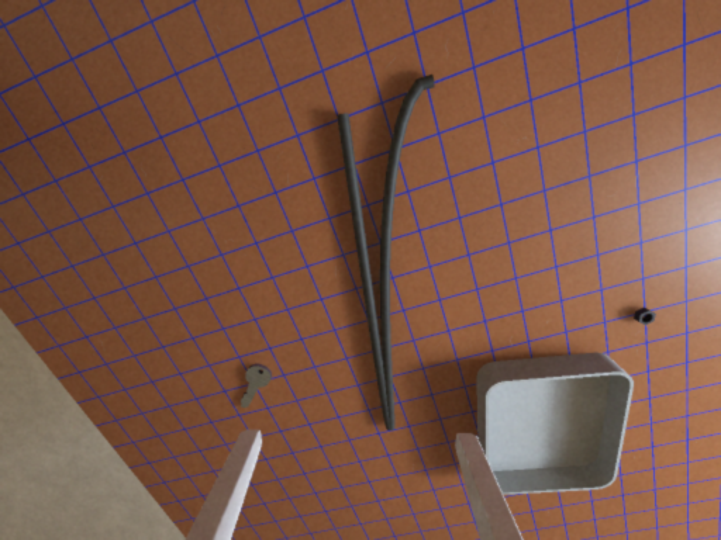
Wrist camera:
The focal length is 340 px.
The lateral shift required before the jaws line up with the nut is 0.19 m right.
The lateral shift required before the jaws line up with the tray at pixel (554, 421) is 0.15 m right.
The lateral shift required before the jaws line up with the key is 0.08 m left.
The lateral shift required before the jaws line up with point (337, 464) is 0.02 m left.
The lateral shift required before the jaws line up with point (6, 228) is 0.23 m left.
Right now, point (365, 440) is 0.19 m from the gripper tips.
Counting only the direction the gripper points, the nut is ahead of the jaw tips by 0.12 m.
Looking down the gripper's axis, the fingertips are behind point (337, 464) by 0.13 m.
